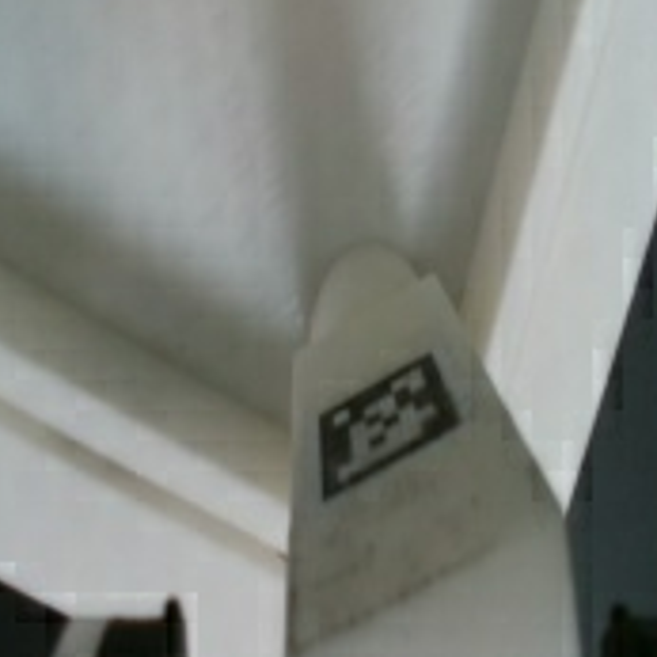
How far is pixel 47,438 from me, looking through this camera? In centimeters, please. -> That's 12.9 centimeters.
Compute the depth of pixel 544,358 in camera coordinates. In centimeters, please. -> Estimated at 12.7 centimeters.
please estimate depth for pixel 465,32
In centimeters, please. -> 14.1 centimeters or so.
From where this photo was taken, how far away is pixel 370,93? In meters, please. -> That's 0.142 meters.
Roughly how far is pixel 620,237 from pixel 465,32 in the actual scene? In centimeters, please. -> Somewhere around 4.4 centimeters.
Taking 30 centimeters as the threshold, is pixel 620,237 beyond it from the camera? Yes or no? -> no
